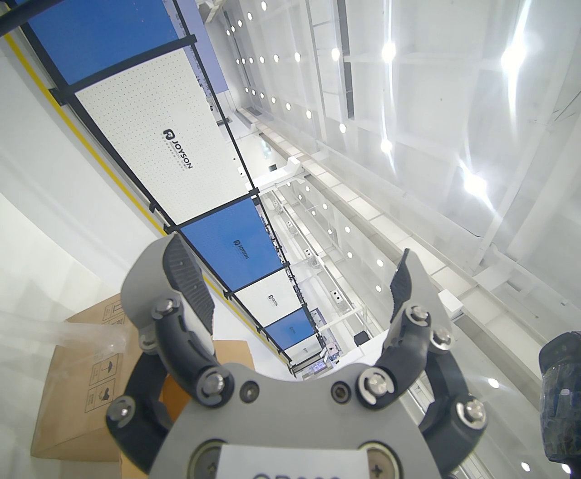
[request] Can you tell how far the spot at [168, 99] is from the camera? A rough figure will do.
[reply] Roughly 1.8 m.
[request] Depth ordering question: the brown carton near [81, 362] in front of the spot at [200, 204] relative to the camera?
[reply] Yes.
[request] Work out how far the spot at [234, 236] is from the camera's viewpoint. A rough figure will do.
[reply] Roughly 3.0 m.
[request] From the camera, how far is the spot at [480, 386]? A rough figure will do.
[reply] Roughly 4.7 m.
